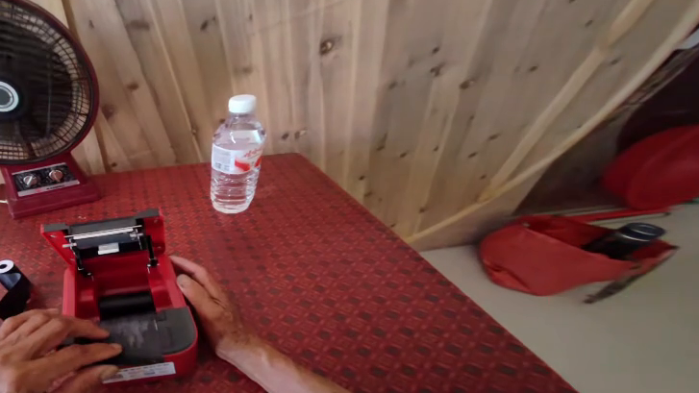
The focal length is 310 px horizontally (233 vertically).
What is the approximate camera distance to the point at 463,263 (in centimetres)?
176.3

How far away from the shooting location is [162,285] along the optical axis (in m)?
0.27

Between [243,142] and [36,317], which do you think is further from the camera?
[243,142]

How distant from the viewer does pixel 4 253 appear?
0.980 feet

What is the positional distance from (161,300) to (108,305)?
0.245ft

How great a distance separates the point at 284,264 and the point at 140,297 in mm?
215

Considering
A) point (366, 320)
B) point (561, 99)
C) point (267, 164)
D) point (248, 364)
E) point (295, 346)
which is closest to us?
point (248, 364)

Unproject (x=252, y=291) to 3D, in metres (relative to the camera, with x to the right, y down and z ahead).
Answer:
(-0.090, 0.152, 0.394)

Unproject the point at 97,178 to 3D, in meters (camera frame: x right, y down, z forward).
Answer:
(-0.460, -0.082, 0.545)

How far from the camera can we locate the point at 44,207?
0.41 m

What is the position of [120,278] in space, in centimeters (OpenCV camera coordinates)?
(-21.9, 11.6, 28.6)

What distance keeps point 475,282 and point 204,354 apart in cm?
158.5

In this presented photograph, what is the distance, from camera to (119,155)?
0.67 metres

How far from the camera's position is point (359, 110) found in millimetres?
1005

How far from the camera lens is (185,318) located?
22.8 cm

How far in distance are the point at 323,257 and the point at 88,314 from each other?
331 millimetres

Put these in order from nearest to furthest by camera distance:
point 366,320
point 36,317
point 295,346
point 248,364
point 36,317 < point 248,364 < point 295,346 < point 366,320

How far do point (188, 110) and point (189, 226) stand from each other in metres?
0.43

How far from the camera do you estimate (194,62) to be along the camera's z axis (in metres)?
0.68

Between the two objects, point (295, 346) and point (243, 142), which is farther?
point (243, 142)

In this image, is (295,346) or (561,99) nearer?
(295,346)

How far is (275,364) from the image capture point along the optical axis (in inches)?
10.72

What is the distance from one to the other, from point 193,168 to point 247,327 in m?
0.49
